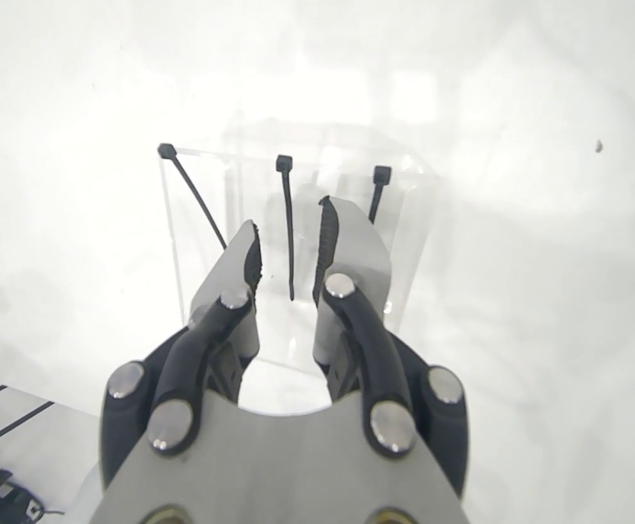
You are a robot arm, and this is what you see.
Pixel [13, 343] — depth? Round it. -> approximately 27cm
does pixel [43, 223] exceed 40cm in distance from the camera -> no
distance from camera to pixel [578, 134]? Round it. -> approximately 11cm
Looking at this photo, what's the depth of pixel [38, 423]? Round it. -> approximately 224cm
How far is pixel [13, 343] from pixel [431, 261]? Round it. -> approximately 38cm
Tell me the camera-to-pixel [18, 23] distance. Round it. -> approximately 11cm
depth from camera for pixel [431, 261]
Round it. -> approximately 14cm
